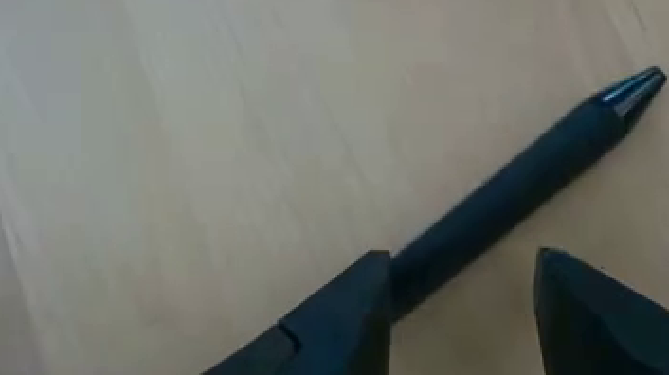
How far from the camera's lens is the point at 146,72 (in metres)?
0.143

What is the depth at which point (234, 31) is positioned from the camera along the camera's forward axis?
0.136 metres

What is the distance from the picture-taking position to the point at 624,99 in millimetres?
104

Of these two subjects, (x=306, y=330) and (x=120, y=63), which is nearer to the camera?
(x=306, y=330)

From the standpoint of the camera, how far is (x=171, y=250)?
5.39 inches

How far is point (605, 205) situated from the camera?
0.350 feet

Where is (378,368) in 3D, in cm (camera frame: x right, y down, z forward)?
(0.6, 2.6, 8.9)

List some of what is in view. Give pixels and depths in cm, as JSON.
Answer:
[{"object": "black pen", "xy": [542, 171], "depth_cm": 10.7}]

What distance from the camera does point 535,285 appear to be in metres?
0.108

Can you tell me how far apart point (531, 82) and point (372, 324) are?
59mm

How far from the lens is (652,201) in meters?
0.104

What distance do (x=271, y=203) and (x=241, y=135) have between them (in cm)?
1.6

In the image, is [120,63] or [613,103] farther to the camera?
[120,63]

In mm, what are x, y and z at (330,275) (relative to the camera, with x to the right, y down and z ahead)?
(-1, 18, 124)

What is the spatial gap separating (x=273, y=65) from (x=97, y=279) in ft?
0.204

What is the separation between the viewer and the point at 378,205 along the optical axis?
0.399ft

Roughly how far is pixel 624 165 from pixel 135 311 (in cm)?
10.5
